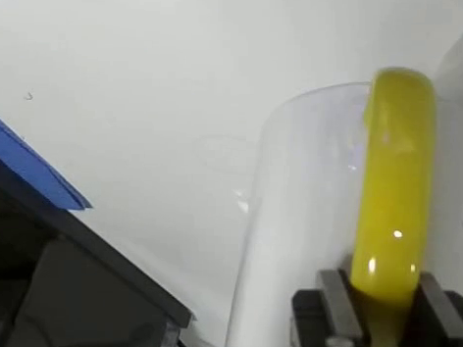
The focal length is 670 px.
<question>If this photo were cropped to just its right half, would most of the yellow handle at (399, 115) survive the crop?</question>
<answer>yes</answer>
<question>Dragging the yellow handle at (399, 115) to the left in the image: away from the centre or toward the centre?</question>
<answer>toward the centre</answer>
